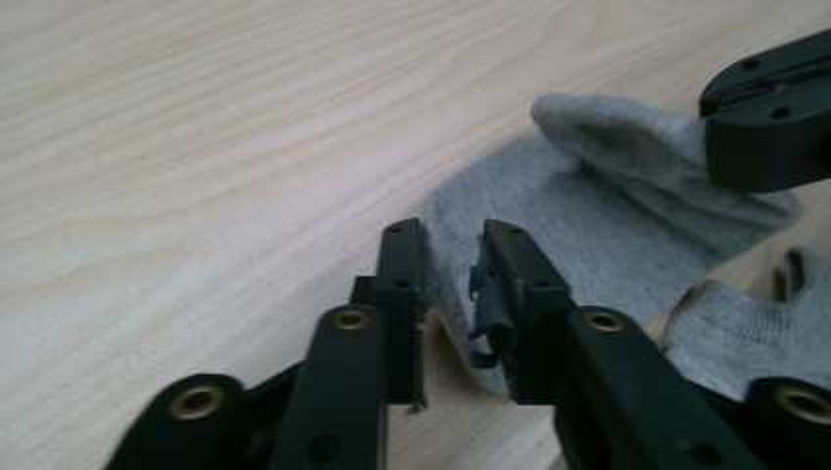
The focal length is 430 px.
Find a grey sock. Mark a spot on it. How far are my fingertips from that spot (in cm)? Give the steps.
Where the fingertips would meet: pixel (451, 263), depth ≈ 11.4 cm
Grey sock: pixel (600, 187), depth ≈ 15.2 cm
Forward = object depth − fingertip depth = 15.2 − 11.4 = 3.8 cm
Right of the fingertips ≈ 5.6 cm
Down from the fingertips ≈ -2.5 cm
Straight-line distance = √(forward² + right² + down²) = √(3.8² + 5.6² + (-2.5)²) = 7.2 cm
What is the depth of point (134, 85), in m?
0.156
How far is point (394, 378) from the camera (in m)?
0.070
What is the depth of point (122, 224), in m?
0.129
